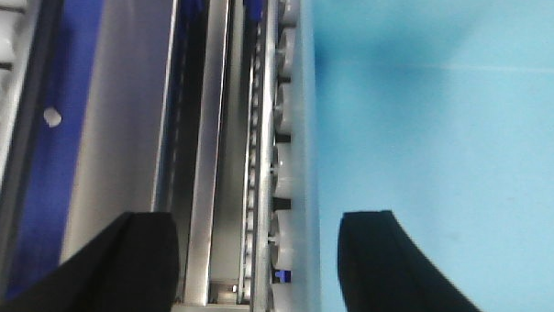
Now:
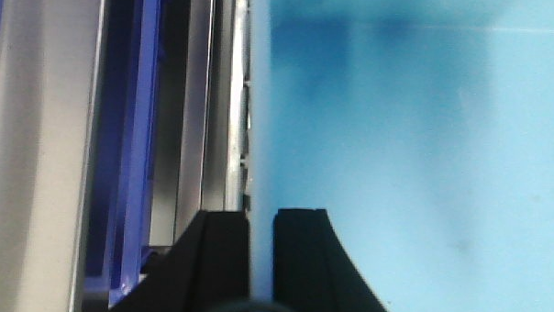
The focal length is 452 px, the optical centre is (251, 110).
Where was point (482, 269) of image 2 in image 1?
[469, 259]
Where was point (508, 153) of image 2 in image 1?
[486, 166]
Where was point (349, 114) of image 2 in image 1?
[359, 133]
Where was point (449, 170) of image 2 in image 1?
[440, 178]
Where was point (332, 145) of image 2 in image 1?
[346, 157]
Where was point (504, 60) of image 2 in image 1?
[481, 92]
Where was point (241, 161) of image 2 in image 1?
[274, 167]
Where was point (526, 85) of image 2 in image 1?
[499, 113]
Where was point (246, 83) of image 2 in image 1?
[277, 106]
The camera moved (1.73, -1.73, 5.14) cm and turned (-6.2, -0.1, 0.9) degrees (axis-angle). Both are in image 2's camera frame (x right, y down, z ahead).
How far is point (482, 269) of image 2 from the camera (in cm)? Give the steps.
In image 1: (469, 259)
Lens distortion: small
With the camera's turn undone = (469, 259) rotated by (6.2, 0.1, -0.9) degrees = (466, 203)
Disparity in y = 203 - 269 = -66 px
Pixels from centre = 203 - 110 = 93 px
Depth = (focal length · move down - pixels from centre · move ahead) / disparity = (452 · (-1.73) - 93 · 5.14) / (-66) = (-781.96 - 478.02) / (-66) = -1259.98 / (-66) = 19.1 cm
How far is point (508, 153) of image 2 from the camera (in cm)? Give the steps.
In image 1: (486, 166)
Lens distortion: small
With the camera's turn undone = (486, 166) rotated by (6.2, 0.1, -0.9) degrees = (486, 113)
Disparity in y = 113 - 153 = -40 px
Pixels from centre = 113 - 110 = 3 px
Depth = (focal length · move down - pixels from centre · move ahead) / disparity = (452 · (-1.73) - 3 · 5.14) / (-40) = (-781.96 - 15.42) / (-40) = -797.38 / (-40) = 19.9 cm
